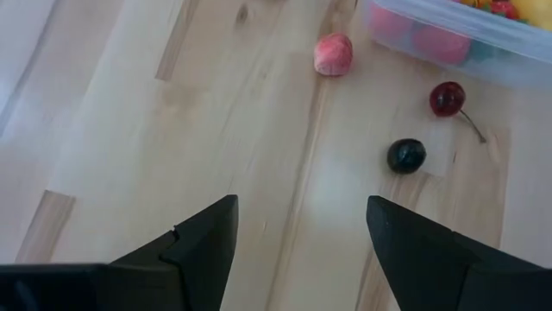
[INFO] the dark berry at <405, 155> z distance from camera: 180 millimeters
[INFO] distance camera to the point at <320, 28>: 215 millimeters
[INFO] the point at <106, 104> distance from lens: 200 millimeters
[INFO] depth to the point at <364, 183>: 194 millimeters
